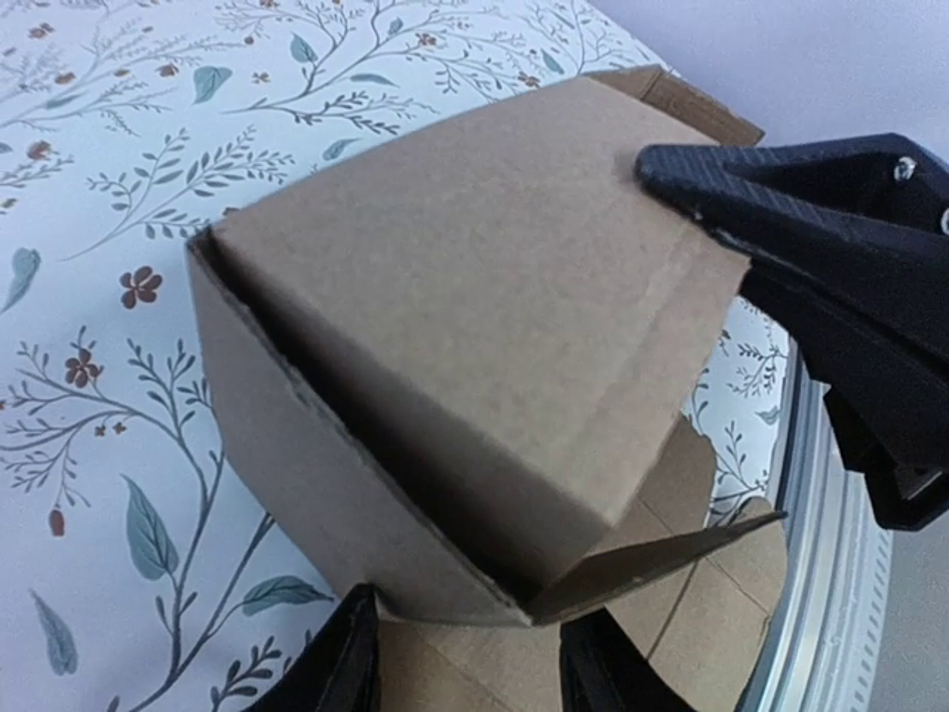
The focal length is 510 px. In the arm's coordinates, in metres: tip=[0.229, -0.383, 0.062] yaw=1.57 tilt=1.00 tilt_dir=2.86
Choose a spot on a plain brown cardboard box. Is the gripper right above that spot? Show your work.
Plain brown cardboard box: pixel (498, 319)
Where the gripper would land: (392, 606)
Error right in the image ≈ -0.022 m, ignoring height (the point only appears right of the landing spot because of the viewpoint)
Error up in the image ≈ 0.029 m
Image right, in the arm's axes = (cos(yaw), sin(yaw)) = (cos(1.57), sin(1.57)) = (0.001, 1.000)
Image up, in the arm's axes = (-sin(yaw), cos(yaw)) = (-1.000, 0.001)
Move = error right × image right + error up × image up = -0.022 × (0.001, 1.000) + 0.029 × (-1.000, 0.001) = (-0.029, -0.022) m
Goal = tip + move = (0.229, -0.383) + (-0.029, -0.022) = (0.200, -0.405) m
Distance to move = √((-0.029)² + (-0.022)²) = 0.036 m
Lined up (within 0.02 m)? 0.036 ≥ 0.02, so no
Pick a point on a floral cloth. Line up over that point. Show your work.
Floral cloth: pixel (156, 594)
Where the gripper would land: (392, 606)
Error right in the image ≈ -0.072 m
Error up in the image ≈ -0.006 m, ignoring height (the point only appears above the landing spot because of the viewpoint)
Image right, in the arm's axes = (cos(yaw), sin(yaw)) = (cos(1.57), sin(1.57)) = (0.001, 1.000)
Image up, in the arm's axes = (-sin(yaw), cos(yaw)) = (-1.000, 0.001)
Move = error right × image right + error up × image up = -0.072 × (0.001, 1.000) + (-0.006) × (-1.000, 0.001) = (0.006, -0.072) m
Goal = tip + move = (0.229, -0.383) + (0.006, -0.072) = (0.235, -0.455) m
Distance to move = √(0.006² + (-0.072)²) = 0.072 m
Lined up already (within 0.02 m)? 0.072 ≥ 0.02, so no
